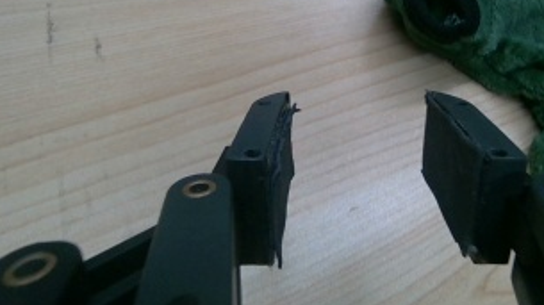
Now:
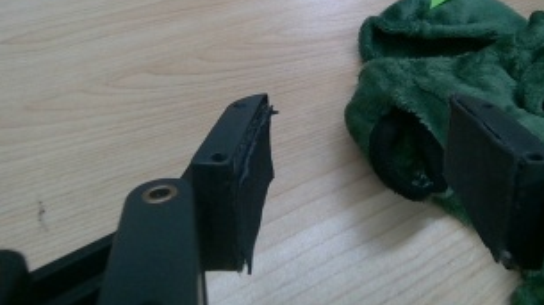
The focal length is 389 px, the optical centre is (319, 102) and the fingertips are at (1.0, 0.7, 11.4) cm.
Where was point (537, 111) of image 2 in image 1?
out of view
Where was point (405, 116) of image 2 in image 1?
out of view
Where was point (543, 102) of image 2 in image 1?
out of view
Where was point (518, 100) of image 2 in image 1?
out of view
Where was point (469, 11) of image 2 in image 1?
out of view
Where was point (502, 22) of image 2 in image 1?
out of view
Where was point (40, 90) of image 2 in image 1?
out of view
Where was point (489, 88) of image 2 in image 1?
out of view
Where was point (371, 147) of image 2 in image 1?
[406, 7]
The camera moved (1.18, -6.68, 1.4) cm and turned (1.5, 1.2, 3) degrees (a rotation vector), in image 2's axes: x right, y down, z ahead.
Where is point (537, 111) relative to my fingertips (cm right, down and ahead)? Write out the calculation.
Same point in image 1: out of view, so can't triangulate
Depth ≈ 20.3 cm
Right of the camera = (x − centre x) × depth ÷ focal length = (537 − 319) × 20.3 ÷ 389 = 11.4 cm
Down from the camera = (y − centre y) × depth ÷ focal length = (111 − 102) × 20.3 ÷ 389 = 0.5 cm
Offset = (right, down, depth) − fingertips = (11.4, 0.5, 20.3) − (1.0, 0.7, 11.4) = (10.4, -0.2, 8.9) cm
If I closed now, would that point be between the fingertips? no
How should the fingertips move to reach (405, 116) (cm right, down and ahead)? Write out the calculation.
Same point in image 1: out of view, so can't triangulate
Depth ≈ 18.1 cm
Right of the camera = (x − centre x) × depth ÷ focal length = (405 − 319) × 18.1 ÷ 389 = 4.0 cm
Down from the camera = (y − centre y) × depth ÷ focal length = (116 − 102) × 18.1 ÷ 389 = 0.7 cm
Offset = (right, down, depth) − fingertips = (4.0, 0.7, 18.1) − (1.0, 0.7, 11.4) = (3.0, 0.0, 6.7) cm
If I closed now, would that point be between the fingertips? no
